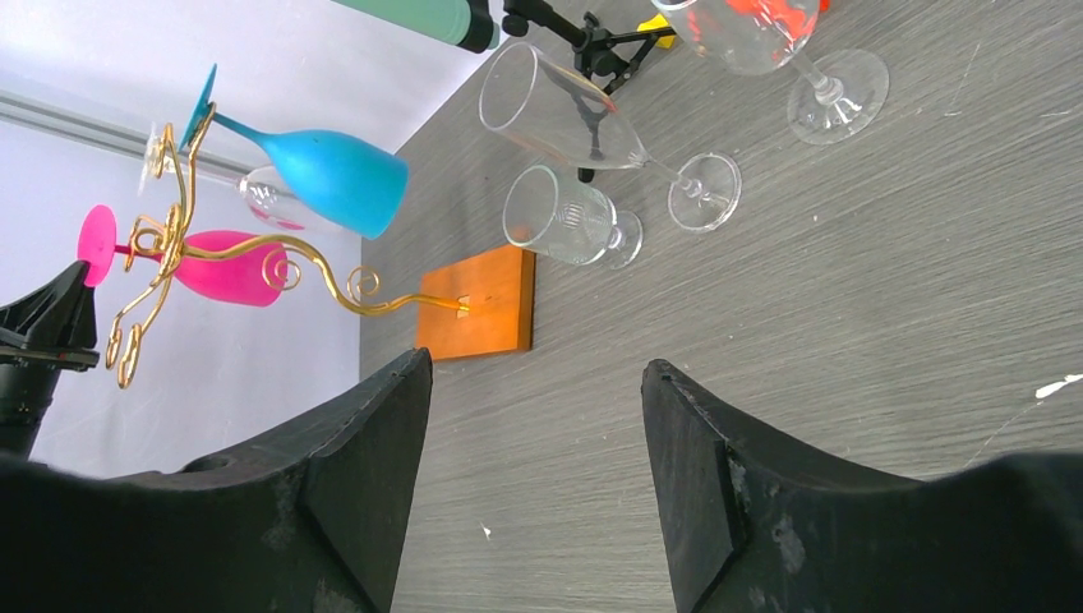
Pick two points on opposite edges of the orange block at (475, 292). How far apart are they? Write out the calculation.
Actual size: about 11.8 cm
Endpoints: (475, 256), (475, 355)
Size in pixels = 355 - 256 = 99 px
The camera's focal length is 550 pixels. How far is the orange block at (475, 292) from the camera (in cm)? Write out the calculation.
Distance from the camera = focal length * actual size / size in pixels = 550 * 11.8 / 99 = 65.6 cm
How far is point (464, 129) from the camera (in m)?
0.770
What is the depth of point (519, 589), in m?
0.545
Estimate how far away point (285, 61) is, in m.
0.756
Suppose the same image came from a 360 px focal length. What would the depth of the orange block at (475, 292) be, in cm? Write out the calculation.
Distance from the camera = focal length * actual size / size in pixels = 360 * 11.8 / 99 = 42.9 cm
